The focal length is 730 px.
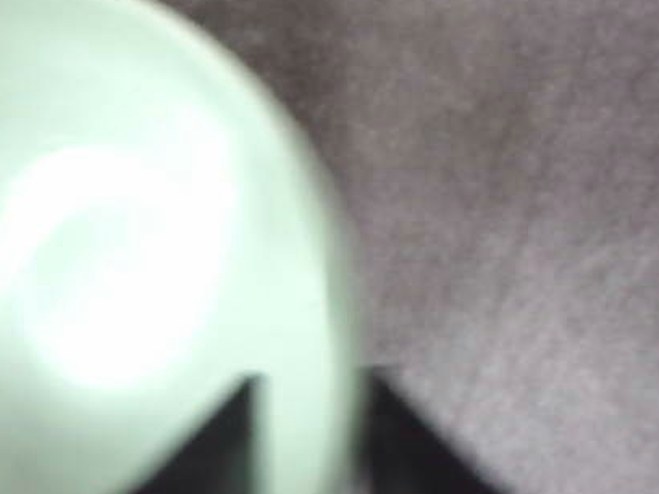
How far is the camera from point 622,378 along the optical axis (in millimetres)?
163

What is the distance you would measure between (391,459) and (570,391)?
3.40 inches

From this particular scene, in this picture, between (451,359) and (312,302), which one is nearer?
(312,302)

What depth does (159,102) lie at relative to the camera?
155 mm

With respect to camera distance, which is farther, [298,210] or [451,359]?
[451,359]

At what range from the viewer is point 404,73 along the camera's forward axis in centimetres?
16.3

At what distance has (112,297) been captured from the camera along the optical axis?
176mm

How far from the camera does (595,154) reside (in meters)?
0.158

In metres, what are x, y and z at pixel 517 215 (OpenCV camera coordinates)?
(0.041, -0.007, 0.162)

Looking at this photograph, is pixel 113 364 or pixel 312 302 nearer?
pixel 312 302

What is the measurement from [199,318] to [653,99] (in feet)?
0.363

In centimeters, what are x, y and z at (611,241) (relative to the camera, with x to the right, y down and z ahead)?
(6.1, -0.1, 16.0)

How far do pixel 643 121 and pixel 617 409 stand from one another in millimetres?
62

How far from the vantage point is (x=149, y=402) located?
0.567ft

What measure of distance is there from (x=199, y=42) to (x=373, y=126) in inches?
2.00

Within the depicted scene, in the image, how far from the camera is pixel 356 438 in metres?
0.108

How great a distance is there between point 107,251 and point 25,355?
3.3cm

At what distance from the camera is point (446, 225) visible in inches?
6.50

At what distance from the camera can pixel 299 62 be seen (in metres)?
0.166

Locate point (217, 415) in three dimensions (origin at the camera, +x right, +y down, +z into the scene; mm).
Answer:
(-15, 22, 96)

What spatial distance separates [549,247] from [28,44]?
0.117 metres
